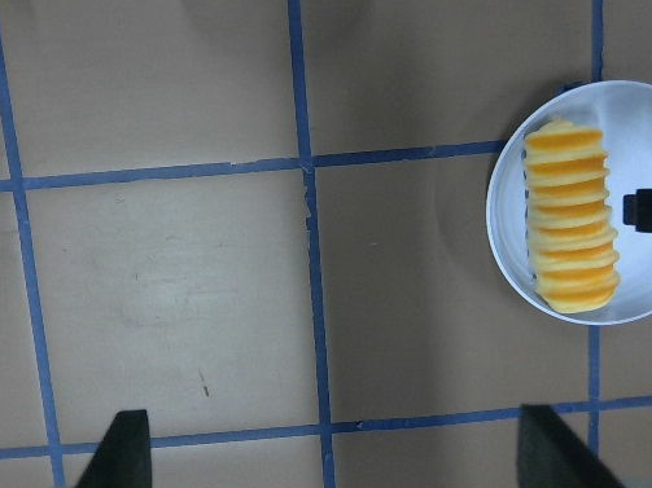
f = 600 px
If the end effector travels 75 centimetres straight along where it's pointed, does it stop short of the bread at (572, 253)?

No.

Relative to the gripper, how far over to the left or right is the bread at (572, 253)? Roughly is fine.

Right by 21 centimetres.

